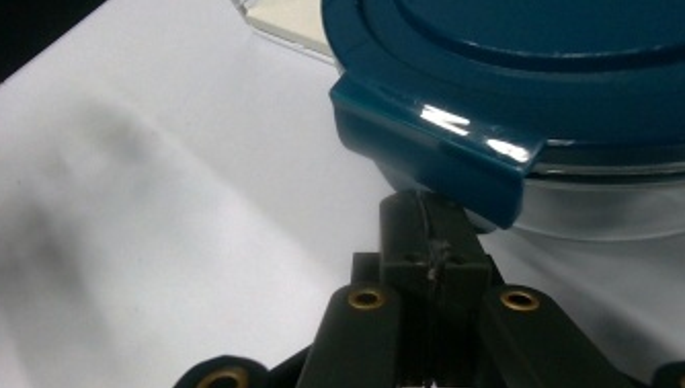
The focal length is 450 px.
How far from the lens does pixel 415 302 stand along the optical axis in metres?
0.08

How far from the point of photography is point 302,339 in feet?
0.54

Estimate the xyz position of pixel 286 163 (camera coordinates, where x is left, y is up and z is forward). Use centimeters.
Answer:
(2.7, 1.5, 22.0)

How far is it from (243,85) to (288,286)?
14.1 cm

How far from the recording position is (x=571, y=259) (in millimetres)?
142

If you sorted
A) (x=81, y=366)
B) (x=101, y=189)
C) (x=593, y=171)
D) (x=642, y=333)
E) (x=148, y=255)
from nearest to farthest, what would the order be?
(x=593, y=171), (x=642, y=333), (x=81, y=366), (x=148, y=255), (x=101, y=189)

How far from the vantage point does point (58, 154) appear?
0.30 meters

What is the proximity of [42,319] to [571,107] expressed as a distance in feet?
0.82

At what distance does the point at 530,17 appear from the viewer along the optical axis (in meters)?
0.09

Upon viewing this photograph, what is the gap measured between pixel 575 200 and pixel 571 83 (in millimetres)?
26

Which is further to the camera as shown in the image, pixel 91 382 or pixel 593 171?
pixel 91 382

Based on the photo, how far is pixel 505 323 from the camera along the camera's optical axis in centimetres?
6.6

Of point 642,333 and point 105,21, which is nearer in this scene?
point 642,333

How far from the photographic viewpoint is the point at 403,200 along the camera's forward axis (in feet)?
0.33

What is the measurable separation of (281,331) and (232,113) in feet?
0.45

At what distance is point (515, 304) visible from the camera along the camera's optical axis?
0.230 ft

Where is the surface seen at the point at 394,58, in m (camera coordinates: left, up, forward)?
(-0.012, 0.031, 0.104)
